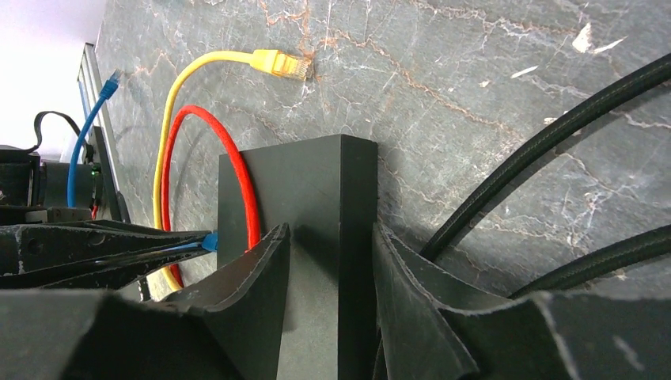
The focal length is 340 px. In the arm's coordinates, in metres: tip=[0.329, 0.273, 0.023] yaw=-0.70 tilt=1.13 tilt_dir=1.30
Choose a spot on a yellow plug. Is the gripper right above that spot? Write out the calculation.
Yellow plug: at (273, 62)
Spot straight below the gripper: (331, 230)
Offset right in the picture ~ -0.049 m
Offset up in the picture ~ 0.094 m
Picture right, in the arm's axes = (cos(yaw), sin(yaw)) = (cos(-0.70), sin(-0.70)) = (0.765, -0.644)
Picture up, in the arm's axes = (-sin(yaw), cos(yaw)) = (0.644, 0.765)
Move = offset right * picture right + offset up * picture up = -0.049 * (0.765, -0.644) + 0.094 * (0.644, 0.765) = (0.023, 0.103) m
Target = tip + move = (0.329, 0.273) + (0.023, 0.103) = (0.352, 0.376) m
Distance to move = sqrt(0.023**2 + 0.103**2) = 0.106 m
Lined up (within 0.02 m)? 0.106 >= 0.02, so no
